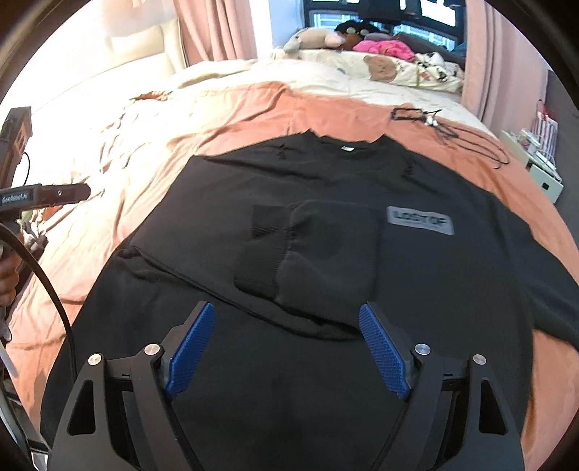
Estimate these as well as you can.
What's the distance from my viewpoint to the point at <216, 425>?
14.6 centimeters
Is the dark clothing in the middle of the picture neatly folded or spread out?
Spread out
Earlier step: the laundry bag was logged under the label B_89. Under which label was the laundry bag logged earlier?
The laundry bag was logged under the label B_89.
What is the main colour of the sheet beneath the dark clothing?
Peach or light orange
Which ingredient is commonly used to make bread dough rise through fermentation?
Yeast
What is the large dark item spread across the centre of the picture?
It is a black garment laid out on a bed.
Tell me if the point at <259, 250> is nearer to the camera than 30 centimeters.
yes
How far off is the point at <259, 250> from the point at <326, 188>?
13.1 centimeters
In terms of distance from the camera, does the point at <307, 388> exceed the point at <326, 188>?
no
